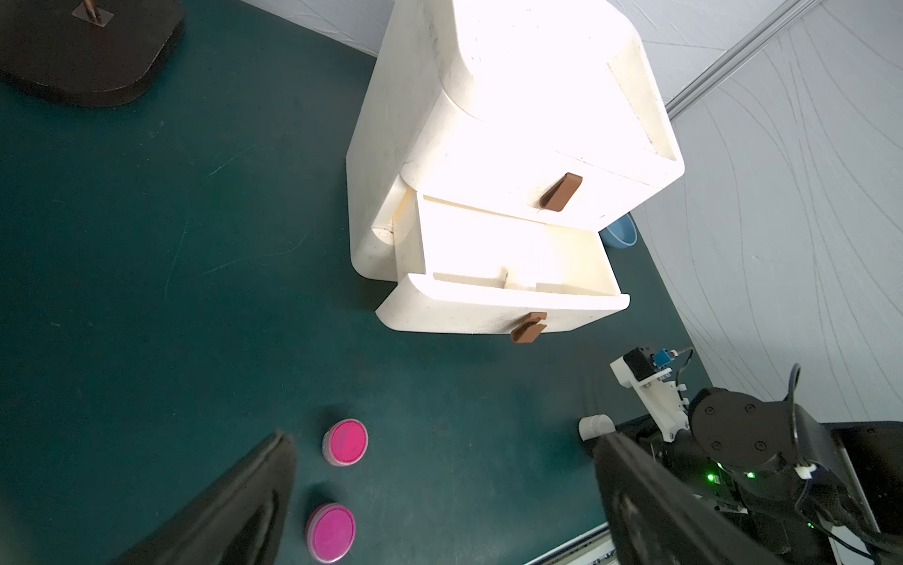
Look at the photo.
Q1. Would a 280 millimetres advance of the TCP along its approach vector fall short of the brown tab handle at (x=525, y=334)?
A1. No

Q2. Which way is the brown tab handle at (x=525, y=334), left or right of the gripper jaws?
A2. Right

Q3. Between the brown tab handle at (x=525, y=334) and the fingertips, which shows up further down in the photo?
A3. The fingertips

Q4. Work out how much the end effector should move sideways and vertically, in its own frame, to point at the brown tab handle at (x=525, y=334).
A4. Right by 74 millimetres, then down by 96 millimetres

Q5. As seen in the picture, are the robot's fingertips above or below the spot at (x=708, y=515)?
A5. Above

